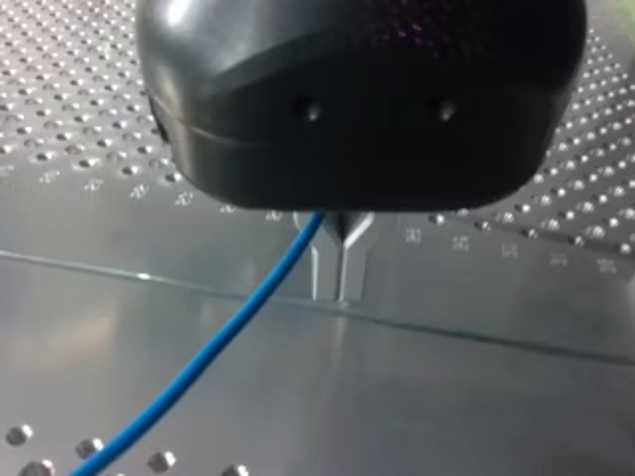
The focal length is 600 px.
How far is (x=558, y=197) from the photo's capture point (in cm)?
29.6

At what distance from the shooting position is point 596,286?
0.243 meters

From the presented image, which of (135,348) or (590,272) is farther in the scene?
(590,272)

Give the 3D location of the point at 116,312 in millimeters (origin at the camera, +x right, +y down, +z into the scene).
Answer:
(-68, 25, 201)

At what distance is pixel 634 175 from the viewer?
322 millimetres

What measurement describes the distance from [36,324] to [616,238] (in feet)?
0.780

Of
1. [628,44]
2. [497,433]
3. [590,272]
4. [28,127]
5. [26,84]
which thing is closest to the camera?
[497,433]

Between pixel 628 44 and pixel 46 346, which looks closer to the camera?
pixel 46 346

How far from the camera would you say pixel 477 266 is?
0.803ft

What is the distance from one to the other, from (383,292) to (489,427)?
0.206ft

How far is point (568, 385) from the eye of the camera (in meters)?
0.199

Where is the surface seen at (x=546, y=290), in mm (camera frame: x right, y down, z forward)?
(89, 20, 237)

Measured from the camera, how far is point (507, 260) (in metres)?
0.250

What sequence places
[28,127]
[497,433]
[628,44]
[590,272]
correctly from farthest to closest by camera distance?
1. [628,44]
2. [28,127]
3. [590,272]
4. [497,433]

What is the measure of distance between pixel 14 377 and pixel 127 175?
11.8 centimetres

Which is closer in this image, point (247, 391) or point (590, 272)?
point (247, 391)

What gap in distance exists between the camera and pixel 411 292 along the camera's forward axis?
0.747 feet

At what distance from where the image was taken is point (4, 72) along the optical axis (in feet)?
1.121

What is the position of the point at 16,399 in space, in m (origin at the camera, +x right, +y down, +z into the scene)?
(-0.086, 0.046, 0.169)

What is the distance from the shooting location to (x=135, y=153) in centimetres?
28.5

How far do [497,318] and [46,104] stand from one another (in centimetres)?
24.9

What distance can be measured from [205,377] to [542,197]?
0.191m

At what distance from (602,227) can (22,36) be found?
1.168 feet
